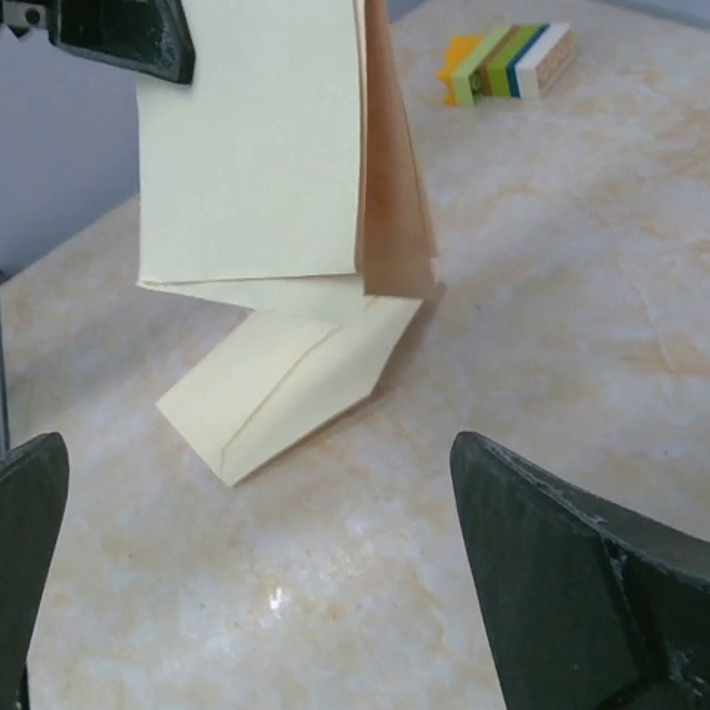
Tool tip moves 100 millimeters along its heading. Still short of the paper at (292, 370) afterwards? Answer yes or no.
Yes.
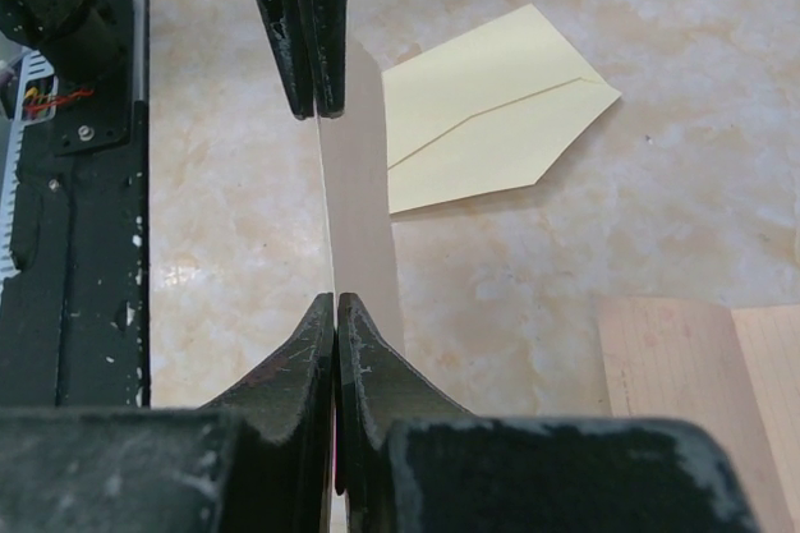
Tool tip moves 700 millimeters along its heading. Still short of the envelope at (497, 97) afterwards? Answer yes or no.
No.
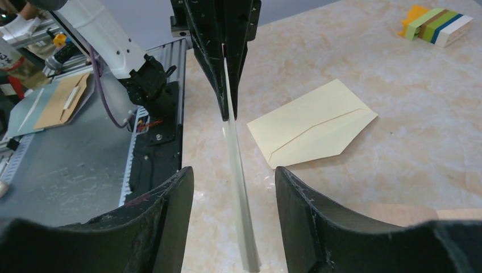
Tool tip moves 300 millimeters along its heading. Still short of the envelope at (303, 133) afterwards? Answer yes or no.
No.
